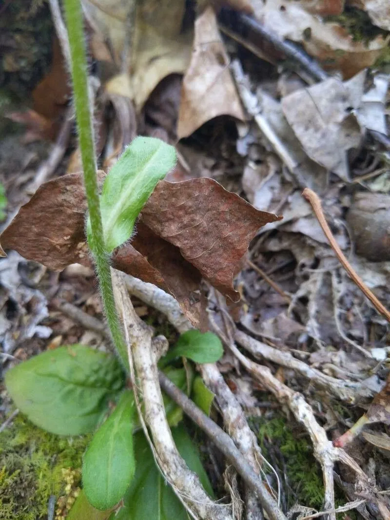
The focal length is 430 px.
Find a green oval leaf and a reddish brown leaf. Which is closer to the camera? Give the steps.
Green oval leaf: pixel (65, 388), depth ≈ 18.3 cm
Reddish brown leaf: pixel (205, 226), depth ≈ 16.2 cm
Depths: 16.2 < 18.3
Answer: reddish brown leaf
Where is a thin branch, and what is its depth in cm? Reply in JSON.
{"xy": [302, 369], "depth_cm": 18.2}
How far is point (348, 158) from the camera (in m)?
0.232
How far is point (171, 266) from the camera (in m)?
0.174
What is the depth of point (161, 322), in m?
0.210
